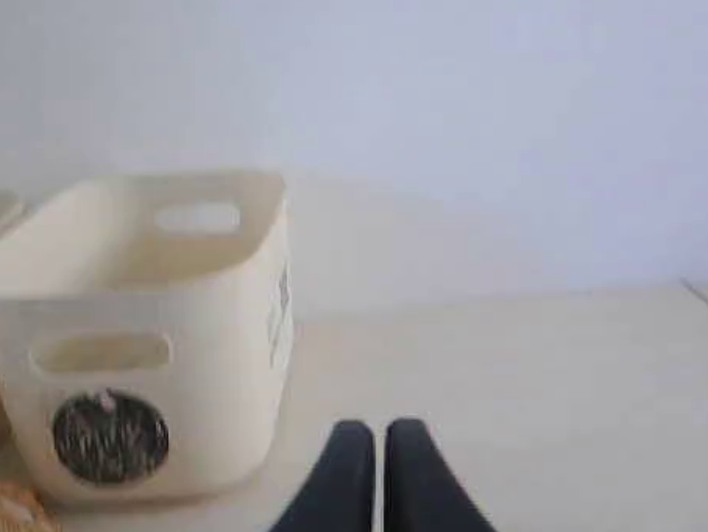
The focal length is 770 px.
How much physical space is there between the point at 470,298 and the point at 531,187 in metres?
0.117

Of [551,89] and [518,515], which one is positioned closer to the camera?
[518,515]

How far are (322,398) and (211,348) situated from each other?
157 millimetres

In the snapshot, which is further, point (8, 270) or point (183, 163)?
point (183, 163)

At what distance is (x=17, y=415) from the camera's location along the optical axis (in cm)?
46.4

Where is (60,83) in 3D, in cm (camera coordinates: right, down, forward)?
(-22.8, -14.2, 61.6)

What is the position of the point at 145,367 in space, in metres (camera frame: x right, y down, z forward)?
(-0.118, 0.058, 0.444)

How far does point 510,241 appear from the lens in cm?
68.9

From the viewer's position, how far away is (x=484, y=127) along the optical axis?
25.44 inches

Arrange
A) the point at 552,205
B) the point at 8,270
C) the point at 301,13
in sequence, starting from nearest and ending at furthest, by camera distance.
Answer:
the point at 8,270 → the point at 301,13 → the point at 552,205

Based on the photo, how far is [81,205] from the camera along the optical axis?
0.624m

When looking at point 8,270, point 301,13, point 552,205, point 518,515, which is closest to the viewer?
point 518,515

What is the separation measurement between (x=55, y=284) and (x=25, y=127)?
0.468ft

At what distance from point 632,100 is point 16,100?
1.641 ft

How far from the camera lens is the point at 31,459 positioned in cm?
47.7

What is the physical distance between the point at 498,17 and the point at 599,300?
271 mm

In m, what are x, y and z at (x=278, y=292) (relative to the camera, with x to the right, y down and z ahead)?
(-0.053, 0.019, 0.539)

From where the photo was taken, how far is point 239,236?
2.156ft

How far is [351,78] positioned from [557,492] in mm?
355

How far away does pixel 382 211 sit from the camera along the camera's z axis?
67.1 centimetres

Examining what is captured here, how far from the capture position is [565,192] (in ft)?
2.212

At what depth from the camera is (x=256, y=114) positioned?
2.074 feet

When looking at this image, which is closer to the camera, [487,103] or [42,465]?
[42,465]
